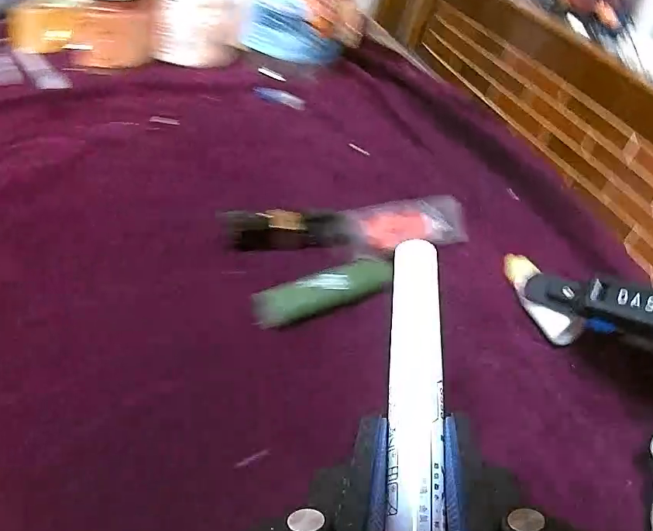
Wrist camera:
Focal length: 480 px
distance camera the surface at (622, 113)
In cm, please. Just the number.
78.8
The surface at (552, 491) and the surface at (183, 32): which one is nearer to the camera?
surface at (552, 491)
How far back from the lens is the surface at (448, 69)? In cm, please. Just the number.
122.5
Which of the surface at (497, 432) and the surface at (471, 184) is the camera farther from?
surface at (471, 184)
